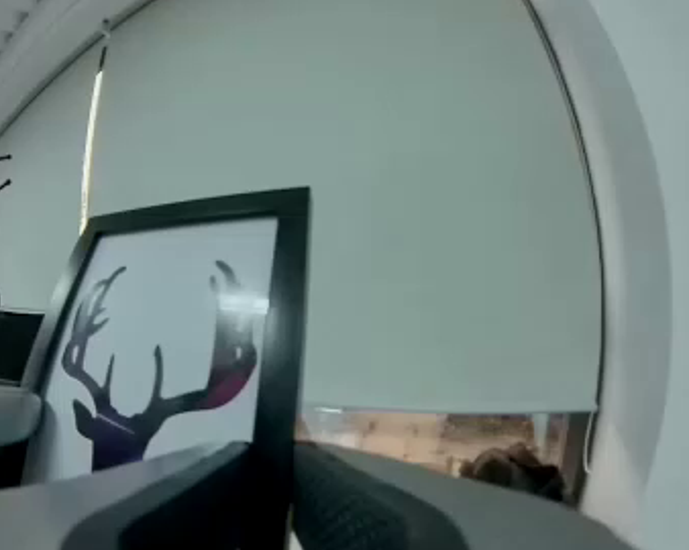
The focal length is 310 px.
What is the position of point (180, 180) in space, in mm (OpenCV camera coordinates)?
(-516, -314, 873)

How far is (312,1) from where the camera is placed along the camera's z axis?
2.697ft

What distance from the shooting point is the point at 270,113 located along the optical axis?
2.705 ft

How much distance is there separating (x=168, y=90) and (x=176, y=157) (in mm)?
313

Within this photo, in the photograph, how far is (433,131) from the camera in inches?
28.86

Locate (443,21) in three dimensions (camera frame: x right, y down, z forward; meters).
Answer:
(0.309, -0.706, 0.738)

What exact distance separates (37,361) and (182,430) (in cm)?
9.7

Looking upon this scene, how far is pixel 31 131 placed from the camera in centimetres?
116.7

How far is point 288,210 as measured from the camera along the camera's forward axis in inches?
5.76

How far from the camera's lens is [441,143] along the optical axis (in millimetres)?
727

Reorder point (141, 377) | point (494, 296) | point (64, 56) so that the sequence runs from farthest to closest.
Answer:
point (64, 56), point (494, 296), point (141, 377)

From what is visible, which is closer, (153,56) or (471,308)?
(471,308)

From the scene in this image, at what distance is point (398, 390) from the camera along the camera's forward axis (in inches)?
27.97

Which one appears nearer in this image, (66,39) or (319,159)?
(319,159)

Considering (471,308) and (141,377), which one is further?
(471,308)

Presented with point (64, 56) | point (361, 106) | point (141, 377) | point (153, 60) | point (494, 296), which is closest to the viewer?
point (141, 377)

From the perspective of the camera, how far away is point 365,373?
72.8cm

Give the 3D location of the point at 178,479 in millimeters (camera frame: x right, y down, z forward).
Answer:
(-42, 55, 64)

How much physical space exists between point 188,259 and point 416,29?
0.97 meters

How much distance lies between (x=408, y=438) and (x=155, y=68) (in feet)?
5.50

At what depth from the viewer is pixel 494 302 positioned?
26.96 inches

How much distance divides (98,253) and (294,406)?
0.14 m

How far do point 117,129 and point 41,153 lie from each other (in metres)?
0.72
